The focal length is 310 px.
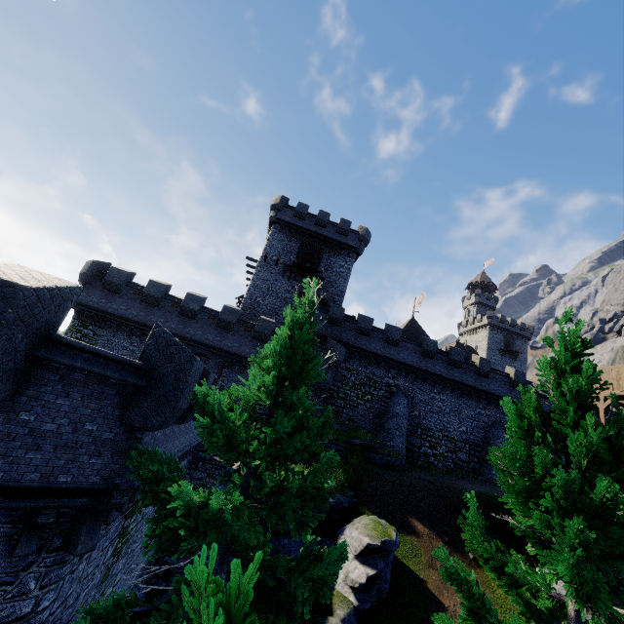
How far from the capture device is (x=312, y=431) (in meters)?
6.11

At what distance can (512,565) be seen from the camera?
17.9 feet

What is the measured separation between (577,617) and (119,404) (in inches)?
355

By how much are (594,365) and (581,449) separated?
1901 millimetres

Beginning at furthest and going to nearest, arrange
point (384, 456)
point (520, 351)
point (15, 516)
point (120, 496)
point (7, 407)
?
point (520, 351)
point (384, 456)
point (120, 496)
point (15, 516)
point (7, 407)

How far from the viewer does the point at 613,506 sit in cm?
441

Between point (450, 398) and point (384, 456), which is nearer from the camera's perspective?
point (384, 456)

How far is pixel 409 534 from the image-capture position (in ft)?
50.9

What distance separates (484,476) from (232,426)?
101 ft

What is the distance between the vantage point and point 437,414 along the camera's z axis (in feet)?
97.8

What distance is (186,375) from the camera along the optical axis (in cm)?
721

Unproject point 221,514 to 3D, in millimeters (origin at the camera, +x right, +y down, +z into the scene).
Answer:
(-1428, 3204, 4941)

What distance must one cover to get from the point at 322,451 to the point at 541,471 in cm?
1523

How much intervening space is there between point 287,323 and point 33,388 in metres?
4.86

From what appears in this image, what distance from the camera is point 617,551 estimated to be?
175 inches

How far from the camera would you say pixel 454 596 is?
12672mm

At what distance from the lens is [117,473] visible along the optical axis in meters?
6.71

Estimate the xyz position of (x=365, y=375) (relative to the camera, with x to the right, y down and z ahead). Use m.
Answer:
(5.03, 6.04, 29.53)

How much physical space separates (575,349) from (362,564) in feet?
34.9

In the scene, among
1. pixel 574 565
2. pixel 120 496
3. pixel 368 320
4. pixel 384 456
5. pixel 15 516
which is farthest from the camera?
pixel 368 320

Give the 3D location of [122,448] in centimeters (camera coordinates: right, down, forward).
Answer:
(-411, 295, 677)

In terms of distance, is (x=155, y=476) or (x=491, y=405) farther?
(x=491, y=405)

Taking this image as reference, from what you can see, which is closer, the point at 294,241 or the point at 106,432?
the point at 106,432
